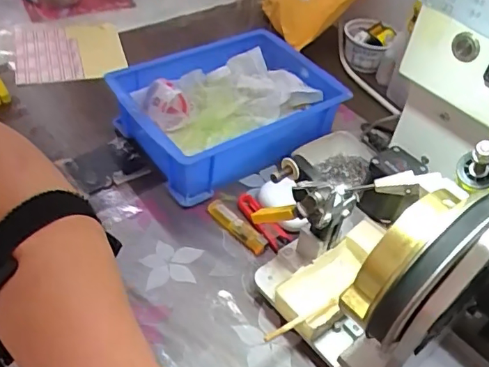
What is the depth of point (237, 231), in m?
0.521
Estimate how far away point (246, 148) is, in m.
0.591
